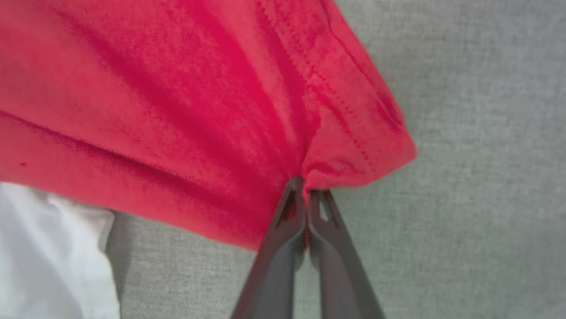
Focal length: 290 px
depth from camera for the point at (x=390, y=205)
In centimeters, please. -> 11.0 cm
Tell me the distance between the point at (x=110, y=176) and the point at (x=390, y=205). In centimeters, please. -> 11.2 cm
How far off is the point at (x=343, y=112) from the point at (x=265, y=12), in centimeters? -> 4.4 cm
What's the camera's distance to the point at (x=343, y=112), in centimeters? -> 10.3 cm
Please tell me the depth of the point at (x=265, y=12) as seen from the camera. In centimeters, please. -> 10.1 cm
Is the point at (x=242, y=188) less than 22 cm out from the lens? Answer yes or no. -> Yes
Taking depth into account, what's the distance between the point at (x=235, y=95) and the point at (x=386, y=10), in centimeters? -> 6.3 cm
